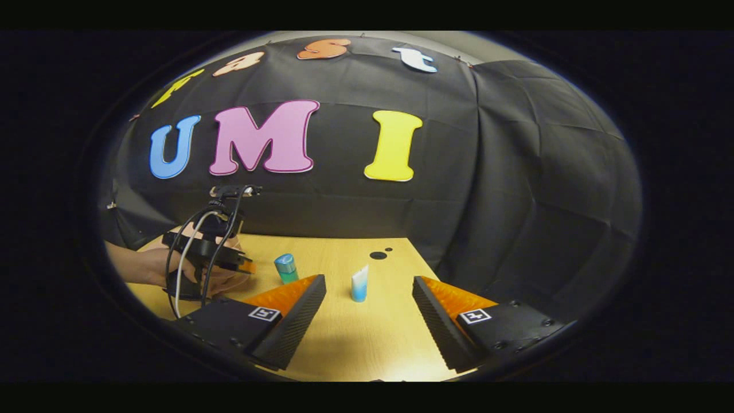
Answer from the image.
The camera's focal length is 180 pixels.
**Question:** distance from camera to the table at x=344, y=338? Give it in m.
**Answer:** Roughly 0.233m

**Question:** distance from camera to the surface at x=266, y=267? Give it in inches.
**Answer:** Roughly 16.0in

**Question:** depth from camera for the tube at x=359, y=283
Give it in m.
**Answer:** Roughly 0.303m

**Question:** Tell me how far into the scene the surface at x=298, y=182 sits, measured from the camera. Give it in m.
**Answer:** Roughly 0.474m

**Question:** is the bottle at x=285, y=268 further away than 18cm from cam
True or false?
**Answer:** True

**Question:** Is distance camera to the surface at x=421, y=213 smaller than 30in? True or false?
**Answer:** True

